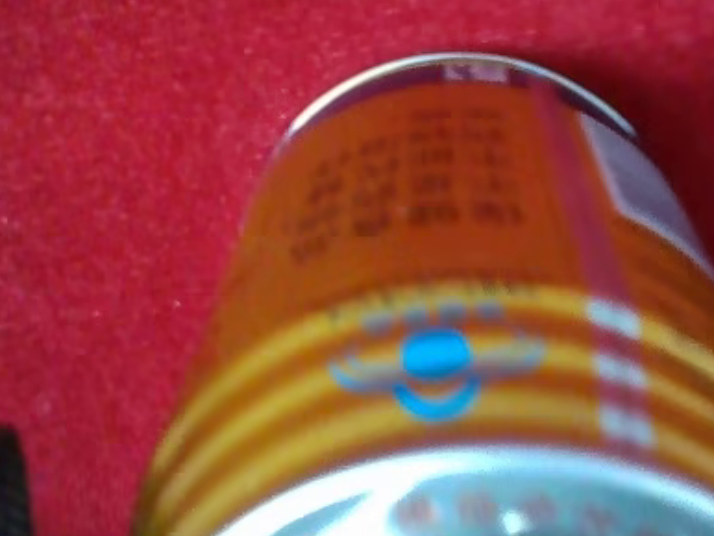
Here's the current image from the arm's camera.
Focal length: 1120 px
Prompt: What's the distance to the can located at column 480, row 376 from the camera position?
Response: 8.2 cm, roughly.

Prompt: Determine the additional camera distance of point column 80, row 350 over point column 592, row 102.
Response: I'd say 3.0 cm.

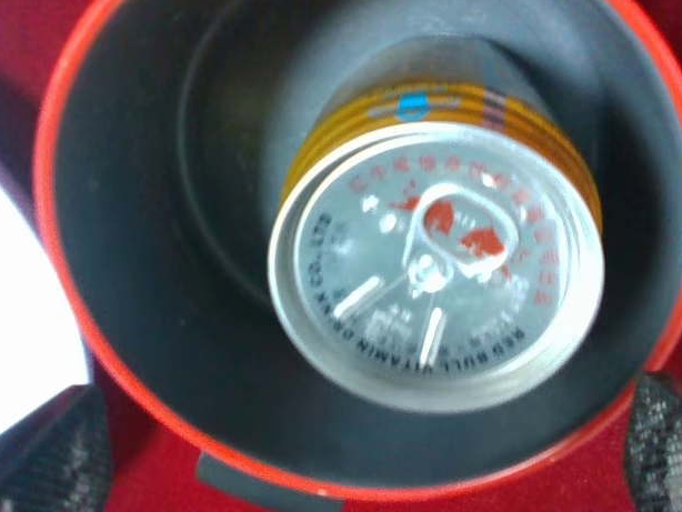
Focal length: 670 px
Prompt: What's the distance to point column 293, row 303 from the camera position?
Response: 13.2 cm, roughly.

